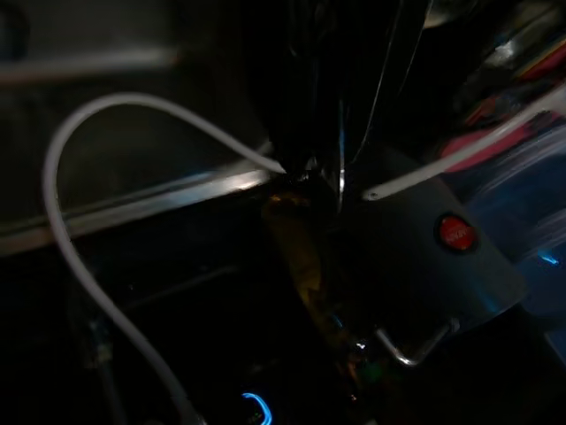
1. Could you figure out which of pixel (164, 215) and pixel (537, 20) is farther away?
pixel (164, 215)
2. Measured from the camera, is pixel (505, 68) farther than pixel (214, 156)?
no
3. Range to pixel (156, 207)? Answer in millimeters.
402mm
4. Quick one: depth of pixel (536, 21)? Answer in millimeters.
276mm
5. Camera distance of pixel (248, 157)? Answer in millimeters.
414mm
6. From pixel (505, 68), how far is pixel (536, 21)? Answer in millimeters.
43mm
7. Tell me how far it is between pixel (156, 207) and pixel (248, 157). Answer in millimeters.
122mm
